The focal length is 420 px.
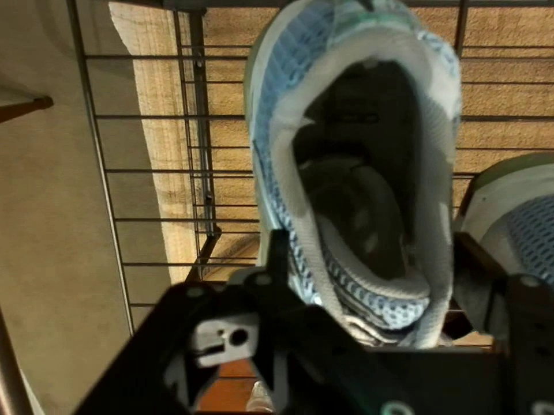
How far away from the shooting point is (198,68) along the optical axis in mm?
495

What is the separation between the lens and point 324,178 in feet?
0.623

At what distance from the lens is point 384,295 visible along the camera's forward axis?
0.137m

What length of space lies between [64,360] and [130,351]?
1.923m

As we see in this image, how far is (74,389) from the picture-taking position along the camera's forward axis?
5.871ft

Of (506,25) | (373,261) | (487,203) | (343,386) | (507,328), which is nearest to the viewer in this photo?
(343,386)

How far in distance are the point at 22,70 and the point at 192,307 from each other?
1.432 m

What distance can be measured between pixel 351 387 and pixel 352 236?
4.70 inches

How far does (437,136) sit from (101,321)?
173.5cm

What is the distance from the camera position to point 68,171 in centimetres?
140.4

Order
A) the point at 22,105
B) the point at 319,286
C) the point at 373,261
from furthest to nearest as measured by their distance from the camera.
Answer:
the point at 22,105
the point at 373,261
the point at 319,286

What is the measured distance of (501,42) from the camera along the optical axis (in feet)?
1.555

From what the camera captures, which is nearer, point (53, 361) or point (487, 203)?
point (487, 203)

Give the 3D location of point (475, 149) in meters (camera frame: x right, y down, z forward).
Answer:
(0.244, -0.071, 0.514)

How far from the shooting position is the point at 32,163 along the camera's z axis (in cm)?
140.2

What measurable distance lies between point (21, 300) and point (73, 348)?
0.272 meters

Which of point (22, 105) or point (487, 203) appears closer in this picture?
point (487, 203)

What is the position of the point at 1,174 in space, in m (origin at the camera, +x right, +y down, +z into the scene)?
(-0.908, -0.110, 1.427)

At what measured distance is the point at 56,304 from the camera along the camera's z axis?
1625 mm

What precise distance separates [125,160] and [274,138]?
1.305m

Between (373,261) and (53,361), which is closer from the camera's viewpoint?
(373,261)

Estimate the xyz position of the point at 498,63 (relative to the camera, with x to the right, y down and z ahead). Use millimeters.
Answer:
(256, -167, 483)

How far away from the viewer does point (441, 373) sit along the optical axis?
0.290 ft
